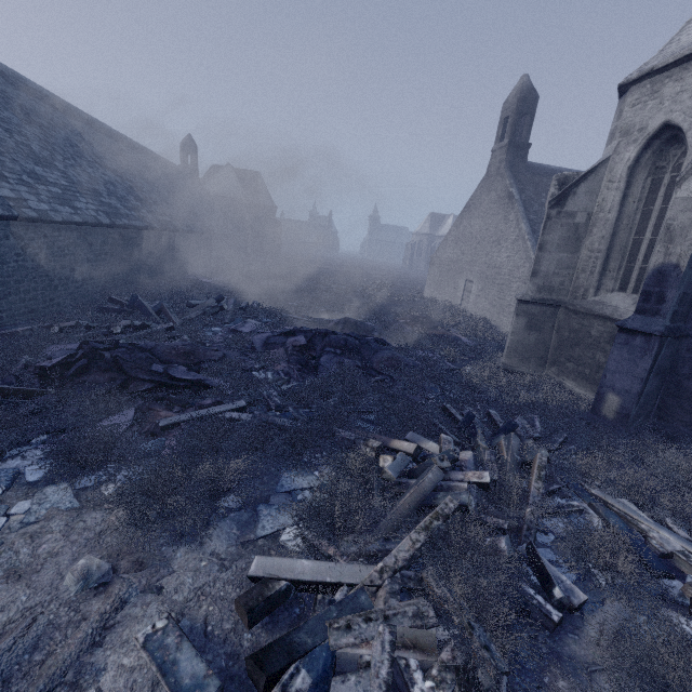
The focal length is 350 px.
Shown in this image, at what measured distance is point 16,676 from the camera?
2373 mm

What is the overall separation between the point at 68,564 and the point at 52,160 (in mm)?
15728

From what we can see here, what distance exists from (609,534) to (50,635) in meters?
5.51

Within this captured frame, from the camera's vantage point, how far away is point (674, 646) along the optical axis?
9.22 ft

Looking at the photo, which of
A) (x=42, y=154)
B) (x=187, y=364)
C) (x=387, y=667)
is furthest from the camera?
(x=42, y=154)

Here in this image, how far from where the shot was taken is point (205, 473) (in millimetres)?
4051

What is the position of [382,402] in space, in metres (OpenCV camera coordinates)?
(0.71, 1.12, 6.82)

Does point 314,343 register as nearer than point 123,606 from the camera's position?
No

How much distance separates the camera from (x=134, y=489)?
3785 millimetres

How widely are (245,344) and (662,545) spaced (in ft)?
28.5

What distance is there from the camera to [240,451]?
16.3 feet

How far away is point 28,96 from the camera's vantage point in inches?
630

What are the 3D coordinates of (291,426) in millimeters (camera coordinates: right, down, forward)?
(-851, 1255, 5391)

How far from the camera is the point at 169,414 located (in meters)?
5.55

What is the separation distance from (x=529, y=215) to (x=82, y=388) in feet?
63.8

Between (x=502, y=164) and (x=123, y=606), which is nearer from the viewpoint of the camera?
(x=123, y=606)

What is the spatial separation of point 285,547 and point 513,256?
57.2 ft

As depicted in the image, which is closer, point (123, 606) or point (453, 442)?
point (123, 606)

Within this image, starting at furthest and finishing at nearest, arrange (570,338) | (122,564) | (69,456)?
(570,338), (69,456), (122,564)

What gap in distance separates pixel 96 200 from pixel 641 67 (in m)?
17.7

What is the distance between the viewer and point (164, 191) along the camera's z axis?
2459 centimetres

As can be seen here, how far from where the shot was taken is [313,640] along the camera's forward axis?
2668 mm

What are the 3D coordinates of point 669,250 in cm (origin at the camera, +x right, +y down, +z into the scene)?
(572, -169, 611)
